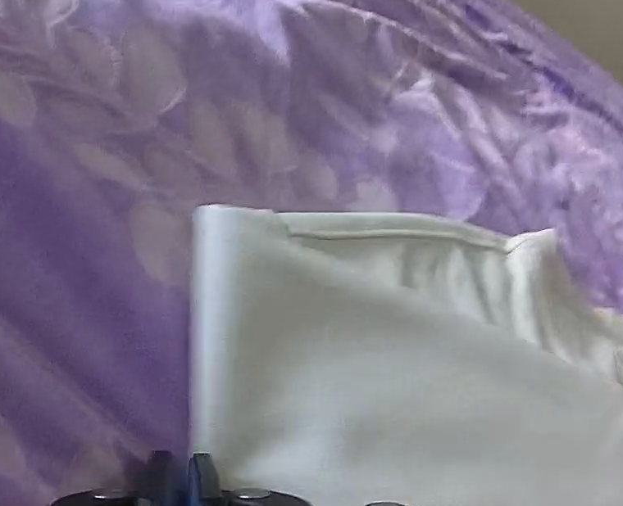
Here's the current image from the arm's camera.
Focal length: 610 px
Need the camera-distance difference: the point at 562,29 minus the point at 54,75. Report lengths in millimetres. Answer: 1441
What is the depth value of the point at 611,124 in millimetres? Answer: 819
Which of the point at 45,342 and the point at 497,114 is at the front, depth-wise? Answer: point at 45,342
